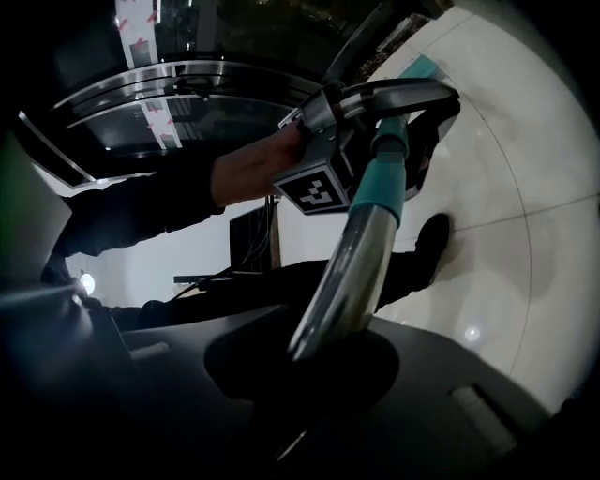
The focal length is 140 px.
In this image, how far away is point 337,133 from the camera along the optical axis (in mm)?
107

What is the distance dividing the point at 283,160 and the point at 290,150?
0.01 meters

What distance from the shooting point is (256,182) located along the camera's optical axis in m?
0.15

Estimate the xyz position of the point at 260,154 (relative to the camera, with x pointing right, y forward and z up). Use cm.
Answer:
(-4.5, 13.8, 9.1)

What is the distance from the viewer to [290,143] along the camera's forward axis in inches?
4.97

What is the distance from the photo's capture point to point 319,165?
10.3 cm

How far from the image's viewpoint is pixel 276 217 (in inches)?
97.07

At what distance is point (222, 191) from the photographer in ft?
0.52

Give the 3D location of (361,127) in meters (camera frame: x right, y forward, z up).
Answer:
(0.056, 0.106, 0.103)

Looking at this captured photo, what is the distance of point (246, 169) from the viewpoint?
146 mm

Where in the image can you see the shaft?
(352, 272)

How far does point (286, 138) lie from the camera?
0.13 meters
